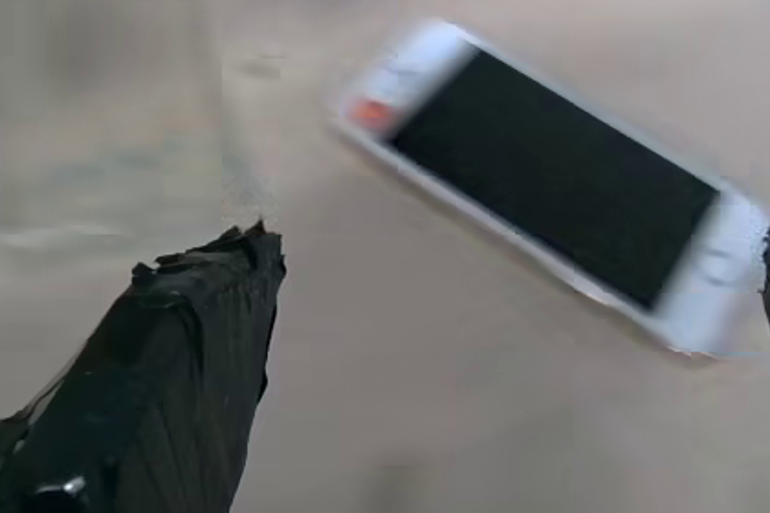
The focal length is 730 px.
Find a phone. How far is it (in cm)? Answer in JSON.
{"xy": [558, 178], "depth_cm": 19.6}
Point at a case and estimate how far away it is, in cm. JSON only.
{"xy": [99, 77], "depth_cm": 20.1}
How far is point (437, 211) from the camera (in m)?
0.191
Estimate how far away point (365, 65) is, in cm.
21.5
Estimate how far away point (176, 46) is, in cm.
21.1
